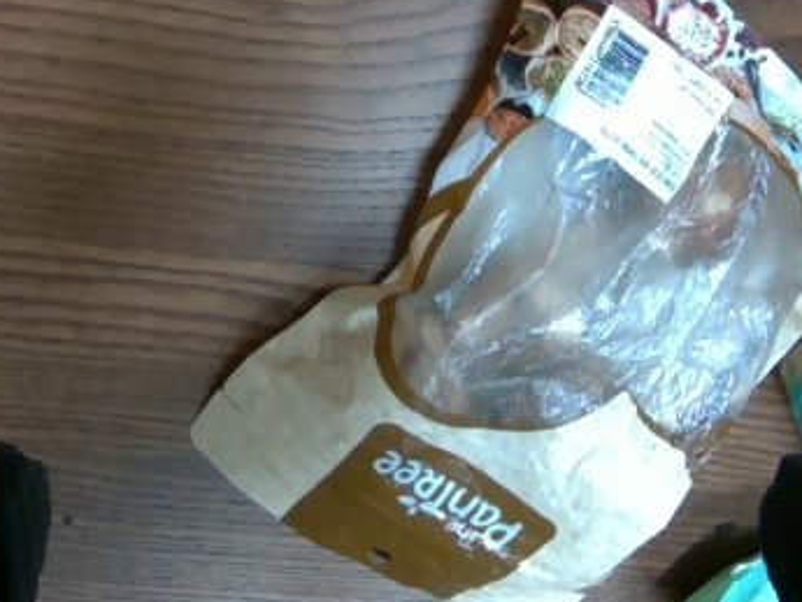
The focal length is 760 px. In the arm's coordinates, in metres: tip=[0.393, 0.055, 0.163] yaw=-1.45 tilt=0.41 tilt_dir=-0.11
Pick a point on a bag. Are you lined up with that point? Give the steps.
Bag: at (470, 424)
Spot straight below the gripper: (347, 291)
Gap right in the picture ≈ 0.034 m
Gap up in the picture ≈ -0.032 m
Picture right, in the arm's axes = (cos(yaw), sin(yaw)) = (cos(-1.45), sin(-1.45)) = (0.121, -0.993)
Picture up, in the arm's axes = (-sin(yaw), cos(yaw)) = (0.993, 0.121)
Move = gap right × picture right + gap up × picture up = 0.034 × (0.121, -0.993) + (-0.032) × (0.993, 0.121) = (-0.028, -0.038) m
Goal = tip + move = (0.393, 0.055) + (-0.028, -0.038) = (0.365, 0.017) m
Distance to move = √((-0.028)² + (-0.038)²) = 0.047 m
Lined up (within 0.02 m)? 0.047 ≥ 0.02, so no
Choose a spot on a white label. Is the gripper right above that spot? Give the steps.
White label: at (640, 103)
Spot straight below the gripper: (347, 291)
Gap right in the picture ≈ 0.081 m
Gap up in the picture ≈ 0.062 m
Picture right, in the arm's axes = (cos(yaw), sin(yaw)) = (cos(-1.45), sin(-1.45)) = (0.121, -0.993)
Picture up, in the arm's axes = (-sin(yaw), cos(yaw)) = (0.993, 0.121)
Move = gap right × picture right + gap up × picture up = 0.081 × (0.121, -0.993) + 0.062 × (0.993, 0.121) = (0.071, -0.073) m
Goal = tip + move = (0.393, 0.055) + (0.071, -0.073) = (0.464, -0.018) m
Distance to move = √(0.071² + (-0.073)²) = 0.102 m
Lined up (within 0.02 m)? 0.102 ≥ 0.02, so no
